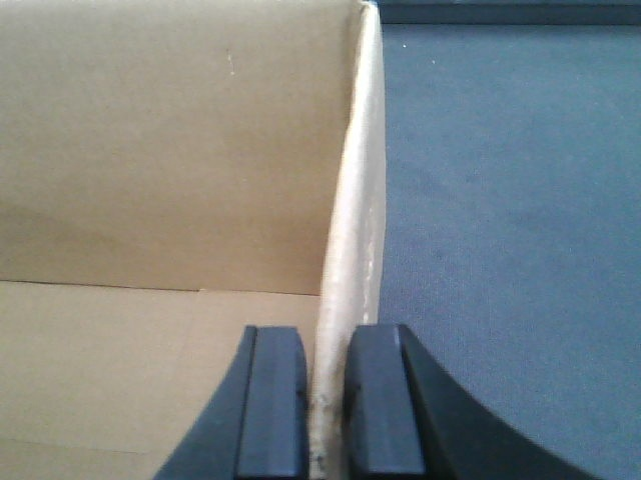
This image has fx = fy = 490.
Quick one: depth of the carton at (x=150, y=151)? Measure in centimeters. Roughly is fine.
27 centimeters
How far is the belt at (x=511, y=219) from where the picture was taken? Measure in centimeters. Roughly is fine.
54 centimeters
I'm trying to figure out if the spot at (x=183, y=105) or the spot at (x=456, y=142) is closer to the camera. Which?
the spot at (x=183, y=105)
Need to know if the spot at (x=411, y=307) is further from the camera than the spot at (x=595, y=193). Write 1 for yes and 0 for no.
0
